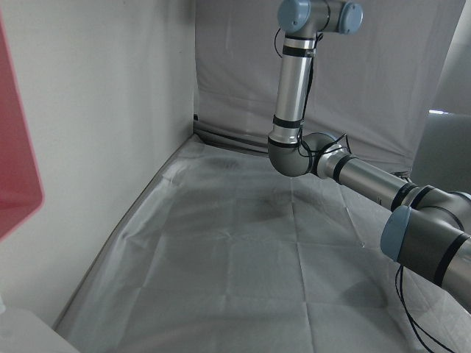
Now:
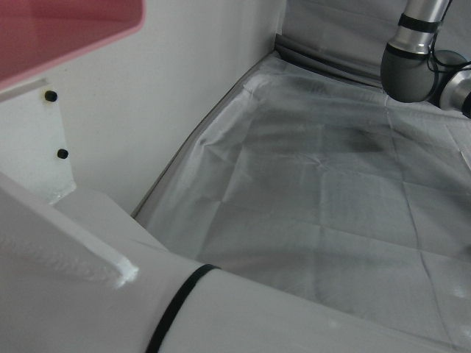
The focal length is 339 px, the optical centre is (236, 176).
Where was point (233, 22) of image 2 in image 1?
[141, 134]
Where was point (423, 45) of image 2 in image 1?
[293, 137]
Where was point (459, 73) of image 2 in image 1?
[327, 151]
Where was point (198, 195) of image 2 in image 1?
[121, 284]
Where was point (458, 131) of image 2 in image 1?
[346, 188]
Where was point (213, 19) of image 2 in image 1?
[120, 140]
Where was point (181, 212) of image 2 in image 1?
[106, 303]
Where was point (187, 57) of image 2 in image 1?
[99, 177]
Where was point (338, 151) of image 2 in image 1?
[245, 223]
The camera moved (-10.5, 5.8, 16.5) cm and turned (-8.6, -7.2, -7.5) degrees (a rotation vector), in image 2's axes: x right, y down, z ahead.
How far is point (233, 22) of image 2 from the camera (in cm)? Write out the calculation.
Same point in image 1: (141, 134)
Lens distortion: small
Corrected for the turn = (141, 134) rotated by (8.6, 7.2, 7.5) degrees = (193, 73)
Parallax in y = 73 − 22 = 51 px
Pixels from centre = 73 − 176 = -103 px
Depth = (focal length × move down − pixels from centre × move ahead) / parallax = (339 × 5.8 − (-103) × 16.5) / 51 = (1966.2 − (-1699.5)) / 51 = 3665.7 / 51 = 71.9 cm
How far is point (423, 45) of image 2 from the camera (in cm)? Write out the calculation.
Same point in image 1: (293, 137)
Lens distortion: small
Corrected for the turn = (293, 137) rotated by (8.6, 7.2, 7.5) degrees = (349, 93)
Parallax in x = 349 − 423 = -74 px
Pixels from centre = 349 − 236 = 113 px
Depth = (focal length × move right − pixels from centre × move ahead) / parallax = (339 × (-10.5) − 113 × 16.5) / (-74) = (-3559.5 − 1864.5) / (-74) = -5424 / (-74) = 73.3 cm
